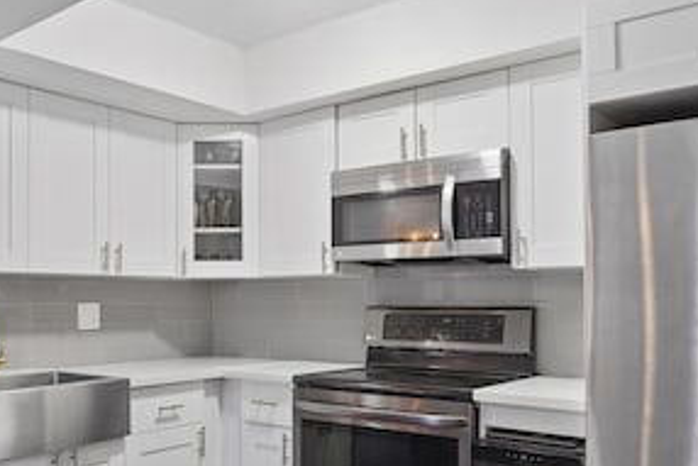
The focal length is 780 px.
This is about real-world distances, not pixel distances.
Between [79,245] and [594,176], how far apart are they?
6.98 ft

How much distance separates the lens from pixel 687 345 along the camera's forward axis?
2274 millimetres

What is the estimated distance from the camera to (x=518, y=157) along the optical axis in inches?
129

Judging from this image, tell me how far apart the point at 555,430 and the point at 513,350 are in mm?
756

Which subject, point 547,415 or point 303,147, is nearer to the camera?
point 547,415

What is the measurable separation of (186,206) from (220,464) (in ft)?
4.23

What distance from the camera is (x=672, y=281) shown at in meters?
2.31

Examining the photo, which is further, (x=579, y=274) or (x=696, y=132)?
(x=579, y=274)

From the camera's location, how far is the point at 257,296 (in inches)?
169

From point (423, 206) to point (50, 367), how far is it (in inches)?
73.4

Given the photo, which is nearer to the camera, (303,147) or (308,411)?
(308,411)

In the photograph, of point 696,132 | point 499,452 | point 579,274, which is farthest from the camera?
point 579,274

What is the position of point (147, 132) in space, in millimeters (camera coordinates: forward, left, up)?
(3793, 995, 493)

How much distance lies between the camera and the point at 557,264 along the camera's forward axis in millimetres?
3174

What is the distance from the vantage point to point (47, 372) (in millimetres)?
3373

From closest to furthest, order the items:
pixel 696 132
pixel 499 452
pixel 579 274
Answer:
pixel 696 132 → pixel 499 452 → pixel 579 274

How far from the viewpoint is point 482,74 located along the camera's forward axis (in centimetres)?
337

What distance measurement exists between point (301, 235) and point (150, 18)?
1.21 metres

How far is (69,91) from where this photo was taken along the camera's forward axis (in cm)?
335

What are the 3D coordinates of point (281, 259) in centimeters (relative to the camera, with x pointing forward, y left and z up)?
(383, 34, -13)

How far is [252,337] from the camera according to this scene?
4.28 meters

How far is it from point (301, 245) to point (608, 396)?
5.75ft

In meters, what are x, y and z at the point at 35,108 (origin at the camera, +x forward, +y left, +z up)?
(3.26, 1.35, 0.54)
